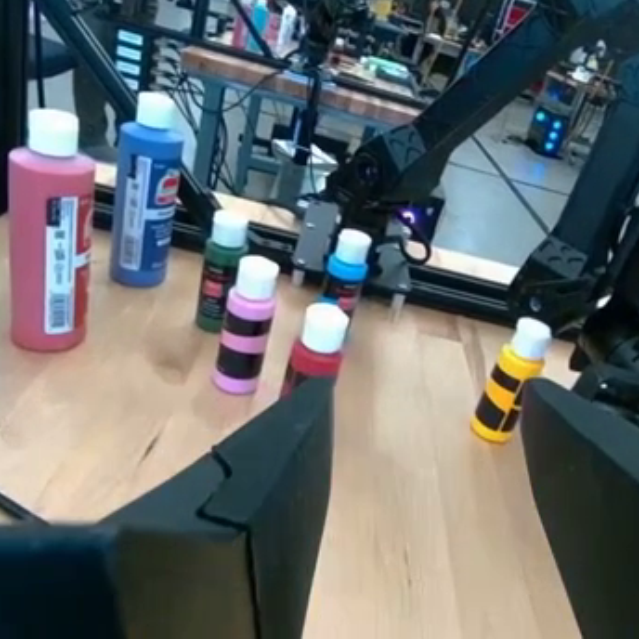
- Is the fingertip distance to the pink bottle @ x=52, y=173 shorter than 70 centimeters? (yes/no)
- yes
